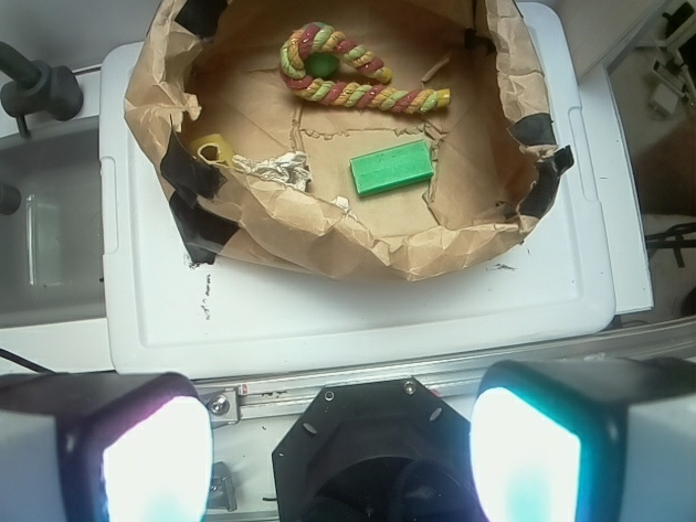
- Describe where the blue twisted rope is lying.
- The twisted rope-like object isn't blue but red, yellow and green, and it lies inside the brown bag.
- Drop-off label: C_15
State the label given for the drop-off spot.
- The drop-off label is C_15.
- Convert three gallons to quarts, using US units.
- 12 quarts
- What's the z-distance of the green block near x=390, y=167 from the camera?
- about 289 mm
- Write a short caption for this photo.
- A robot's gripper hovers near an open brown bag holding a few small objects on a white surface.
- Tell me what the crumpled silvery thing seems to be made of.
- It seems to be made of metal foil.
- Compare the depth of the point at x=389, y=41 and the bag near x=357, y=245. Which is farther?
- the point at x=389, y=41
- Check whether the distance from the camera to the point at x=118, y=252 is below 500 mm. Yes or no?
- yes
